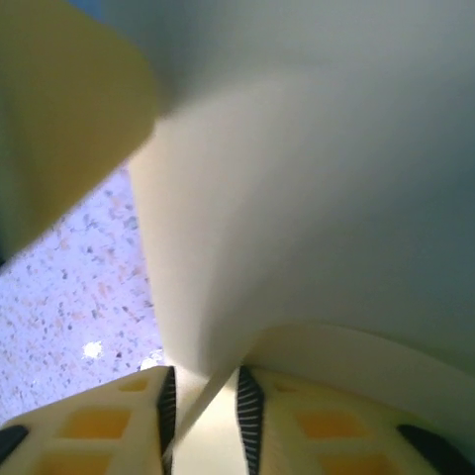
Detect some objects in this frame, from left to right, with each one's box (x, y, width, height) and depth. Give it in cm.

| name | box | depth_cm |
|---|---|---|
| black object | [156, 366, 20, 109] | 7.6 |
| black object | [237, 366, 28, 109] | 7.8 |
| yellow plastic part | [250, 369, 186, 106] | 6.5 |

